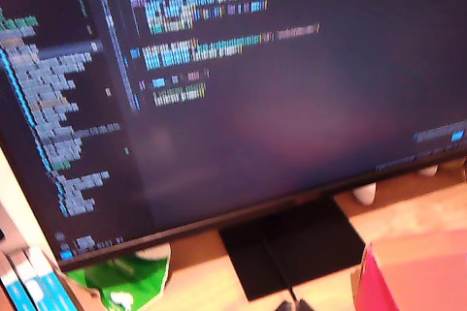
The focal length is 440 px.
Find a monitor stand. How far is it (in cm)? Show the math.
Pixel: (279, 251)
Opposite edges: (236, 270), (356, 233)
Span in the image = √((356 − 236)² + (270 − 233)²) = 126 px
Physical span ≈ 18.2 cm
Distance from the camera = focal length × physical span / span in the image = 440 × 18.2 / 126 = 63.6 cm
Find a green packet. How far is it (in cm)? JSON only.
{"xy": [128, 282], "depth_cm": 57.2}
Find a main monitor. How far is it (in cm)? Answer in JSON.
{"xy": [158, 109], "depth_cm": 39.9}
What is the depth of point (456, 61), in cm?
49.1
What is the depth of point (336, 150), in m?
0.500
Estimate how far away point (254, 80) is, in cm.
41.6
